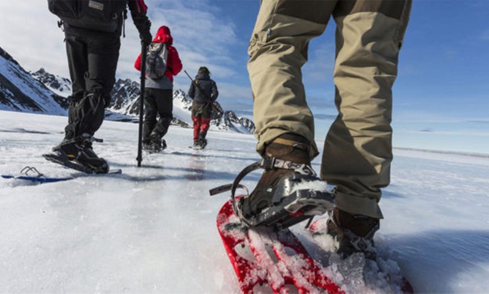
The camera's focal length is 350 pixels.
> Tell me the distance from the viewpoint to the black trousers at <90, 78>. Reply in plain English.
The black trousers at <90, 78> lie at roughly 2.28 metres from the camera.
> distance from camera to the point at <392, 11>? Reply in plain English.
Measured from the camera, the point at <392, 11> is 1.24 metres away.
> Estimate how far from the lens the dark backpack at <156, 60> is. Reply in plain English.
The camera's distance to the dark backpack at <156, 60> comes out to 3.93 metres.
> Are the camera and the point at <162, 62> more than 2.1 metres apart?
yes
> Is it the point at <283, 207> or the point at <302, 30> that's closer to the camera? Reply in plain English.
Between the point at <283, 207> and the point at <302, 30>, the lens is nearest to the point at <283, 207>.
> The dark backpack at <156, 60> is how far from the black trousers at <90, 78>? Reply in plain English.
The 3D distance between the black trousers at <90, 78> and the dark backpack at <156, 60> comes to 1.74 metres.
